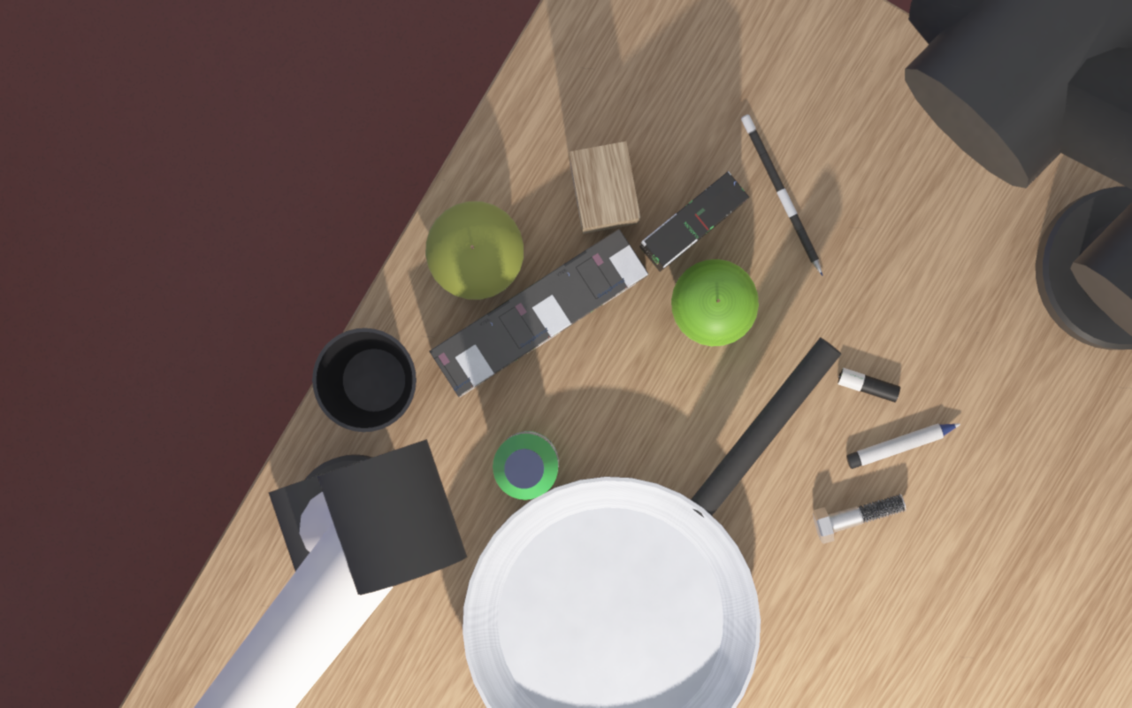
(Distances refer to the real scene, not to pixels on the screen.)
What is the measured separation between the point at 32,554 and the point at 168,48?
587mm

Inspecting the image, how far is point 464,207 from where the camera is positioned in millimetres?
1682

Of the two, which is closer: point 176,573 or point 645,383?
point 645,383

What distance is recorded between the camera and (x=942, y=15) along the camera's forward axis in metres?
1.250

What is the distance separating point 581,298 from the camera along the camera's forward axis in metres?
1.700

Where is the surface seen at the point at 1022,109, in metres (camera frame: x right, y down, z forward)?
(0.263, -0.141, 1.205)

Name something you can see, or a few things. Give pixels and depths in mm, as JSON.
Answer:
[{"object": "pen", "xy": [782, 192], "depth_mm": 1731}, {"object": "cup", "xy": [364, 380], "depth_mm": 1733}]

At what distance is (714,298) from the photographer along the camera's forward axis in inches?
65.83

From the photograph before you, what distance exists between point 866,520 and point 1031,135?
22.49 inches

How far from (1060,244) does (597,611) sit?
19.01 inches

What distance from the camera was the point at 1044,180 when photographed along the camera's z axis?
1739mm

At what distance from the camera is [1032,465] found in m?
1.736

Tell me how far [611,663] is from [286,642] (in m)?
0.404

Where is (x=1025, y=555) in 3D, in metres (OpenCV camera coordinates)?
(0.380, 0.166, 1.734)

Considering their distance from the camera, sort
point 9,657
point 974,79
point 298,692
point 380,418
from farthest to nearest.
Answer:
point 9,657, point 380,418, point 298,692, point 974,79

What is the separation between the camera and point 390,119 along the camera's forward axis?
2351 mm

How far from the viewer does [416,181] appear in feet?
7.712

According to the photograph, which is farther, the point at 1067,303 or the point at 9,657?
the point at 9,657
